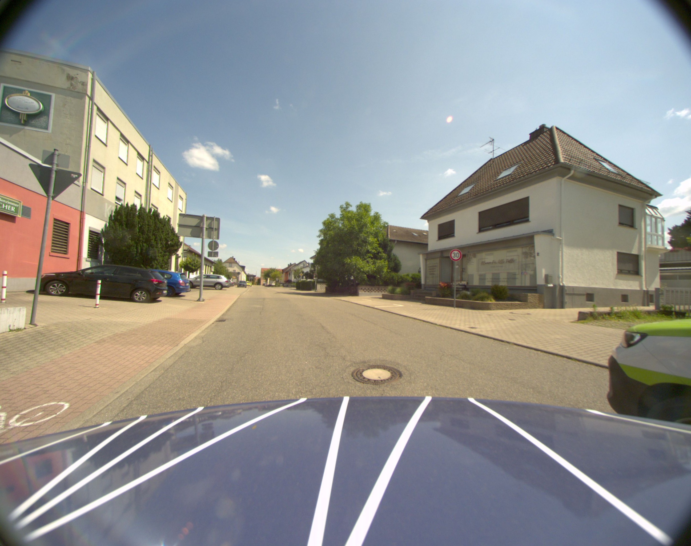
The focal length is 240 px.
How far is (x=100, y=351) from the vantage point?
4900 millimetres

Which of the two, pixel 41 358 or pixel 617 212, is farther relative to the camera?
pixel 617 212

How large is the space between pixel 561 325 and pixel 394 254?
20.6m

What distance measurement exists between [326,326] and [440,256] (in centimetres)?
1436

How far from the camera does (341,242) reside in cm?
2434

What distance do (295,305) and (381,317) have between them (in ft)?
19.5

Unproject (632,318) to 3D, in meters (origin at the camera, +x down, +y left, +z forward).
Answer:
(1.54, -10.16, 8.63)

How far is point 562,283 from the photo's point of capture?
12.6 meters

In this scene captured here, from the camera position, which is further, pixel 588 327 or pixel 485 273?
pixel 485 273

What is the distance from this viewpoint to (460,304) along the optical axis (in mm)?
12045

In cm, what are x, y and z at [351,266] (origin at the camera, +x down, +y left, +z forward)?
(-89, -45, 2303)

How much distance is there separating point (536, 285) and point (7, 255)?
74.9 feet

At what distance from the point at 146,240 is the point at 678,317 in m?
25.2

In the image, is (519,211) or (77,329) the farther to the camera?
(519,211)

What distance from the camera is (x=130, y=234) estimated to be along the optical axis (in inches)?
552

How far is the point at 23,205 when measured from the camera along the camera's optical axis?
9353 millimetres

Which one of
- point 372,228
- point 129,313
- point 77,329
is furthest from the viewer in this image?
point 372,228

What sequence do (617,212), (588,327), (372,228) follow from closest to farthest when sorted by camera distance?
(588,327)
(617,212)
(372,228)

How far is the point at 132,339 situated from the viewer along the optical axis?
581 centimetres

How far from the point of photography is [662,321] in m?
9.07

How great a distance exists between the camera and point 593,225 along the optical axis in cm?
1382

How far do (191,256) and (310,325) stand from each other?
32674 millimetres

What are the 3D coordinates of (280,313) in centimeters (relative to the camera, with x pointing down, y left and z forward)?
(173, 310, 1126)
